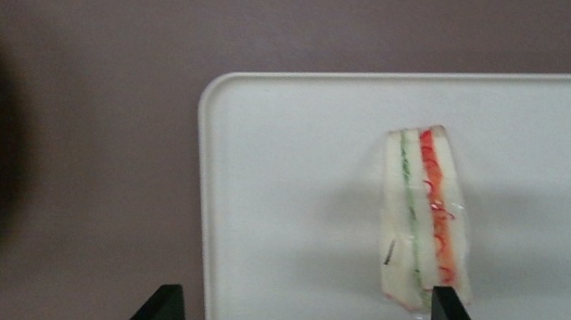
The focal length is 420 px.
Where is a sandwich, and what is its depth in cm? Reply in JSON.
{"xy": [426, 214], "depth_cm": 31.8}
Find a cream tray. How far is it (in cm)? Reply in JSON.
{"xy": [286, 216], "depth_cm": 36.6}
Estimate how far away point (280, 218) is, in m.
0.37
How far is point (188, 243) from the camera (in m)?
0.38
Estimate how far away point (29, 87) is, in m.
0.37
